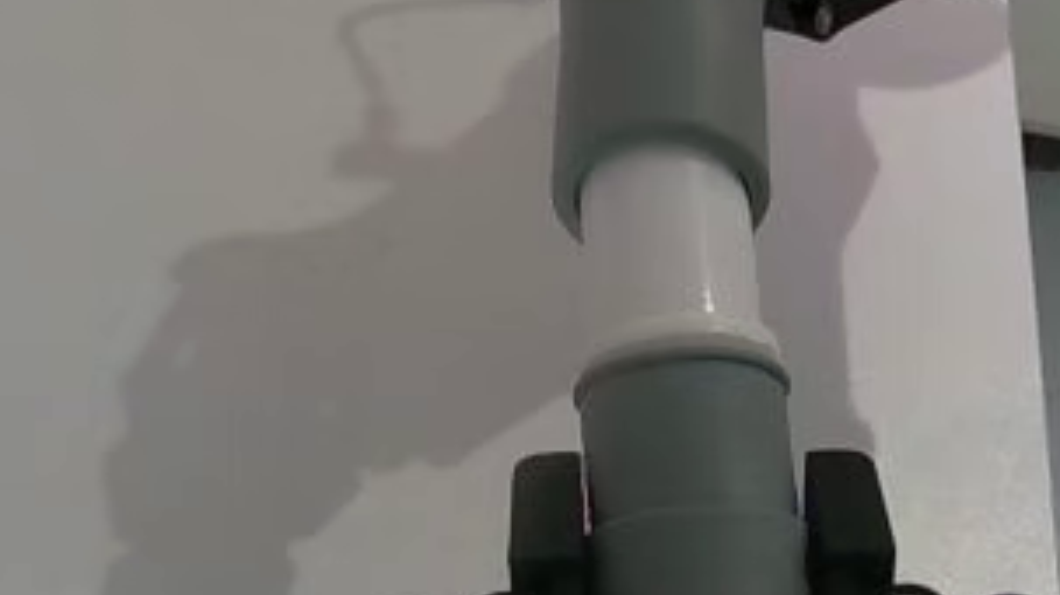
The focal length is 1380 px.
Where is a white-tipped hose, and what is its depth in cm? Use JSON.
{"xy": [669, 253], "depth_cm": 17.8}
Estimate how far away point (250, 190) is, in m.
0.318
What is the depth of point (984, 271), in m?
0.402
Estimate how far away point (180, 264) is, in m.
0.298
